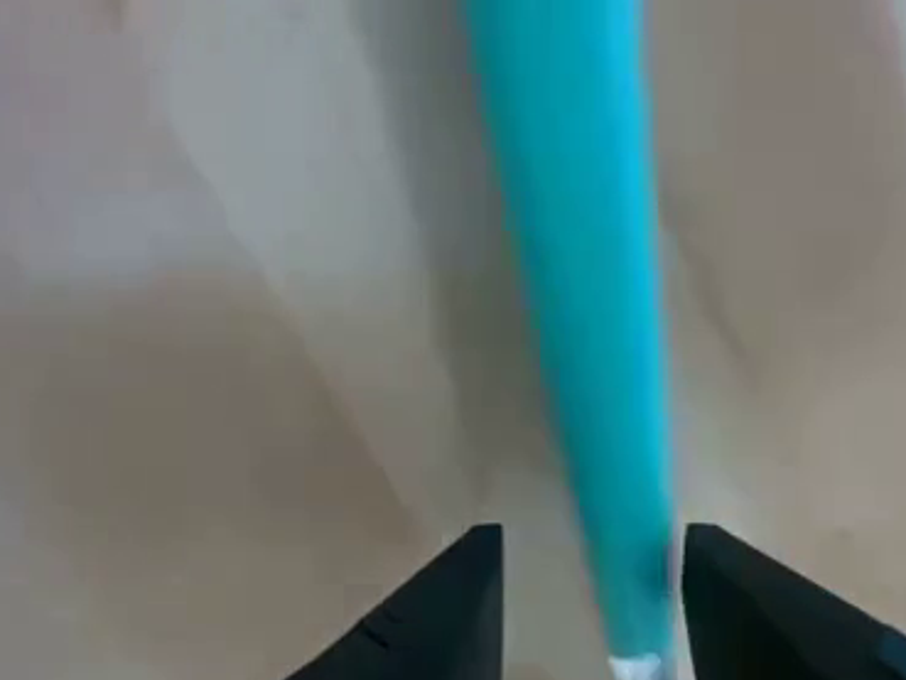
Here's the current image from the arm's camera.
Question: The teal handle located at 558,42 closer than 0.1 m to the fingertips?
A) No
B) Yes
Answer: B

